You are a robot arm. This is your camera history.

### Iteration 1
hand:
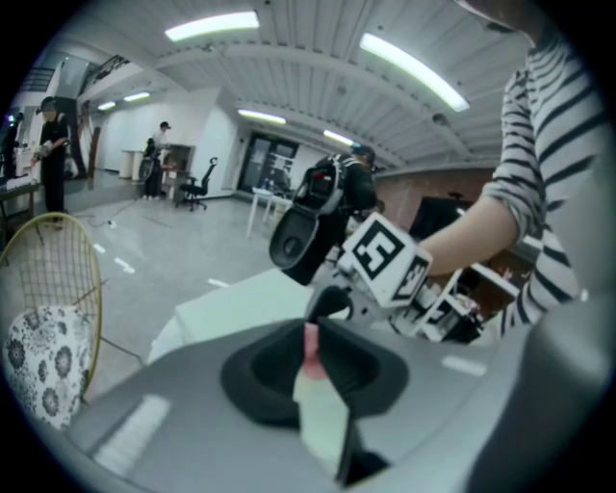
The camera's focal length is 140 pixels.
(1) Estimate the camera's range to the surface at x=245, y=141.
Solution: 3.81 m.
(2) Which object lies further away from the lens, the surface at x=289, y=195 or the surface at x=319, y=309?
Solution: The surface at x=289, y=195.
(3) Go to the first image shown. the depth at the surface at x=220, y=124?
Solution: 2.59 m.

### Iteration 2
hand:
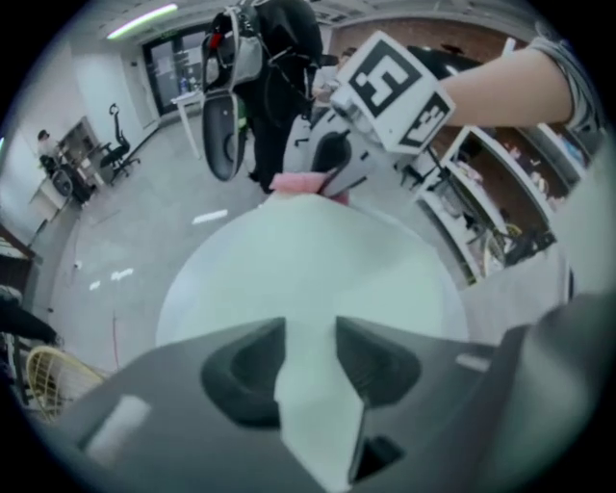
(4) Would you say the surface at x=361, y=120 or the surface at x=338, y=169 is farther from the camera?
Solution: The surface at x=338, y=169.
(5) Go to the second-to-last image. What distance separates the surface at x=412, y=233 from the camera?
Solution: 2.12 m.
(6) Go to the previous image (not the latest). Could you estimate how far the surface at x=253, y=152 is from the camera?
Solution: 3.96 m.
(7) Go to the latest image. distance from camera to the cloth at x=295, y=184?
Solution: 0.17 m.
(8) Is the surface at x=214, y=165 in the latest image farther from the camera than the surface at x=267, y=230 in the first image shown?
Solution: Nope.
